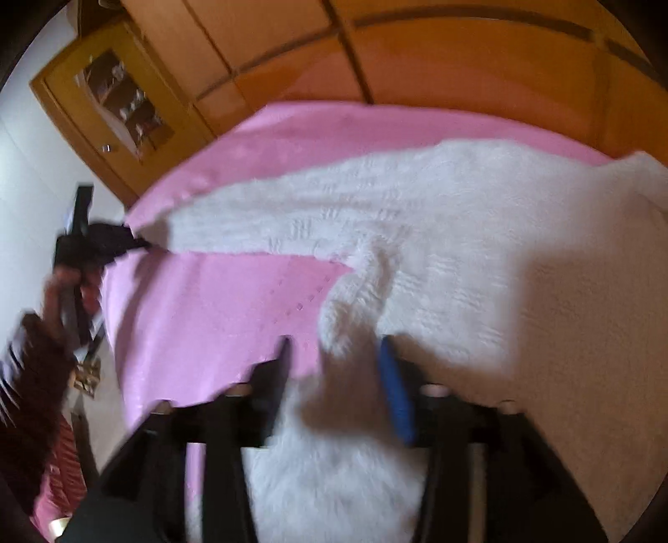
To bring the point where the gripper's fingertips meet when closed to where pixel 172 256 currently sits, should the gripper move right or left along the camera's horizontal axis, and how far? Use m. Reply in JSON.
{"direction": "left", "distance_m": 0.214}

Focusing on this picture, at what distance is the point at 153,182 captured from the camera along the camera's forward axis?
167.1 centimetres

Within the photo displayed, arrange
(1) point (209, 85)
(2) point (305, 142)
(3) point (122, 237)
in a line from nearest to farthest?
(3) point (122, 237), (2) point (305, 142), (1) point (209, 85)

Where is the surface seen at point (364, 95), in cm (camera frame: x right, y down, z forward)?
(6.0, -36.9, 41.7)

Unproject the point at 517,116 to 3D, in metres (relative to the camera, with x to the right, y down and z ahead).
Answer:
(0.284, -0.254, 0.263)

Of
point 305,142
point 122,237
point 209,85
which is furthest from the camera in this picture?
point 209,85

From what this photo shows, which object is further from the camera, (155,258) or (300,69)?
(300,69)

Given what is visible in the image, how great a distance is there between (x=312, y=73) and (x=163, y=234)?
441mm

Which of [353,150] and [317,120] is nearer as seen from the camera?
[353,150]

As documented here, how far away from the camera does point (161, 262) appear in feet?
0.94

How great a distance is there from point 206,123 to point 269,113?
54.4cm

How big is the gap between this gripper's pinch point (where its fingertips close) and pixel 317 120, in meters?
0.43

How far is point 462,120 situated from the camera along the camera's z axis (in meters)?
0.27

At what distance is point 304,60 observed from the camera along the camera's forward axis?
0.40 metres

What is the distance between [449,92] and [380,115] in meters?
0.13

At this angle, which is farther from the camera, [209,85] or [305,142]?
[209,85]

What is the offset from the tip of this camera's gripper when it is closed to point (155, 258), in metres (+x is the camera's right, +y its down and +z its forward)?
(-0.248, -0.068, 0.165)

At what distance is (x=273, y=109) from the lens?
52.6 centimetres

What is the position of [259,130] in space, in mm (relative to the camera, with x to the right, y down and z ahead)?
(-164, -332, 485)

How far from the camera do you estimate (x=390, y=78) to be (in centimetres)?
35.2

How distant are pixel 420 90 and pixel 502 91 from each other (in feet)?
0.48

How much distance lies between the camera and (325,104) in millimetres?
445

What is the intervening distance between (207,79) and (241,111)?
0.19 meters

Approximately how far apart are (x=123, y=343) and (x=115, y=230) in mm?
155

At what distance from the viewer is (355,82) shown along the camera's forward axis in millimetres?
400

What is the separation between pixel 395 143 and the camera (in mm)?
286
